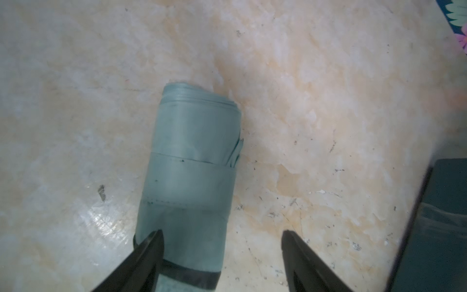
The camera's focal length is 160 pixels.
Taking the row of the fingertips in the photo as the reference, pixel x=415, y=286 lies below it.
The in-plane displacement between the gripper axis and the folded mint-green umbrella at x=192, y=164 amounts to 1 inch to the left and 1 inch up.
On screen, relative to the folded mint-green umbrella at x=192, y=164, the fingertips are lower.
